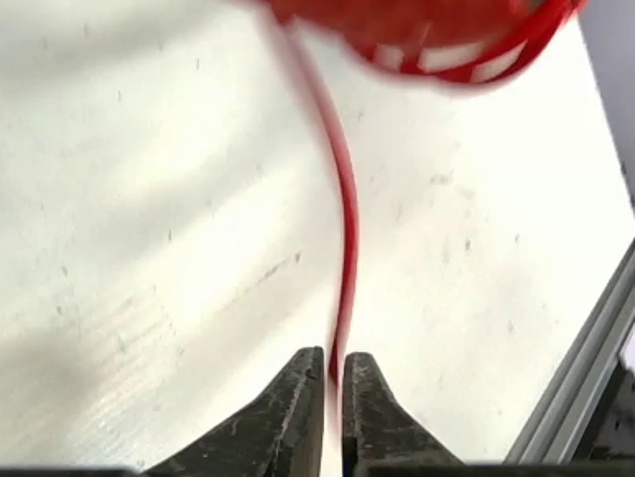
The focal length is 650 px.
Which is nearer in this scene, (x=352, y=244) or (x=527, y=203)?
(x=352, y=244)

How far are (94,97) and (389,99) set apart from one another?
139mm

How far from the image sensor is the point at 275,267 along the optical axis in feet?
0.756

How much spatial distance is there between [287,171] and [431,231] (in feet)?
0.293

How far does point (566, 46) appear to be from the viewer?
44.1cm

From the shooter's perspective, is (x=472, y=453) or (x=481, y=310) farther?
(x=481, y=310)

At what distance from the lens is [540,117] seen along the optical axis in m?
0.398

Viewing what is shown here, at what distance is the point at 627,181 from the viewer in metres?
0.562

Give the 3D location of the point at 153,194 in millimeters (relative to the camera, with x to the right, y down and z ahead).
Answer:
(-49, -13, 201)

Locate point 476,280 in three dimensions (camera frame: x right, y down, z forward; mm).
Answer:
(80, 21, 321)

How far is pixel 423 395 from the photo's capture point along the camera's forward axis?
27.9 centimetres

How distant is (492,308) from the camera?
1.081 feet

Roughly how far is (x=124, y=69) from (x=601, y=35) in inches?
17.48

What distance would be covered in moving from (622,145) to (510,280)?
0.280 metres

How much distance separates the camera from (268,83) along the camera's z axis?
0.242 meters

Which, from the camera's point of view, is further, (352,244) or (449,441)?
(449,441)

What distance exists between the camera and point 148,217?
19.9 centimetres

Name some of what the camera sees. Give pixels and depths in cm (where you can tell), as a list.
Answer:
- metal rail (602, 369): 41.4 cm
- red cord (344, 245)
